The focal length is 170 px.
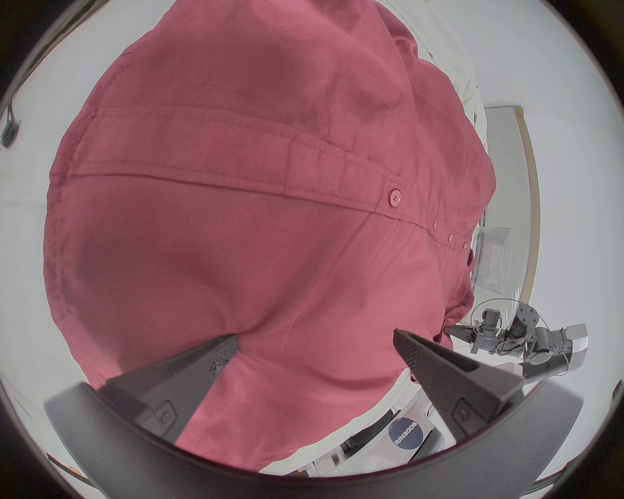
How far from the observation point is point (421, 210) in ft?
0.438

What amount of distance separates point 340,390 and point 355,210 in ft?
0.550

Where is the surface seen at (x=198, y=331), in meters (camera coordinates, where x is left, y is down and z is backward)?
(0.053, 0.039, -0.065)

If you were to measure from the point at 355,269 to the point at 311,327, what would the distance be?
45 millimetres

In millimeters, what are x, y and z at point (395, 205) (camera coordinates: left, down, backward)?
(-57, -30, -106)

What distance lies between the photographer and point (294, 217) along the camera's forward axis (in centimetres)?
7.4

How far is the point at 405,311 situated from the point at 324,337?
0.105 meters

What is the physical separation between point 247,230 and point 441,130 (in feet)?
0.725

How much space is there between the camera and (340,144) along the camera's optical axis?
0.074m

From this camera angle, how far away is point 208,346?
6.3 cm

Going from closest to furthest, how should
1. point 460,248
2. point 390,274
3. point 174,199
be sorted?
point 174,199, point 390,274, point 460,248

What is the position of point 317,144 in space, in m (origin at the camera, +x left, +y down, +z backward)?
(-0.002, -0.046, -0.067)

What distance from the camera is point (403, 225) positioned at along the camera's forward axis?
11.9 cm

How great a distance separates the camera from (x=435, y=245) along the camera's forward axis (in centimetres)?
18.0

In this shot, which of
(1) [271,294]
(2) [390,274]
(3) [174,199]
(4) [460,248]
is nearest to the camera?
(3) [174,199]

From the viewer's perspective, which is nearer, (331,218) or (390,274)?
(331,218)

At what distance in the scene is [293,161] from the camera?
65mm

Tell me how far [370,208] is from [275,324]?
0.277ft

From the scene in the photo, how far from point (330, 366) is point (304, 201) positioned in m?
0.126

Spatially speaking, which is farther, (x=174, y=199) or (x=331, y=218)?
(x=331, y=218)

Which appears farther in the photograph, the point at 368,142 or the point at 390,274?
the point at 390,274

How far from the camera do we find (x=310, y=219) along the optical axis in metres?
0.078

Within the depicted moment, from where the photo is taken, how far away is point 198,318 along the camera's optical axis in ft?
0.212
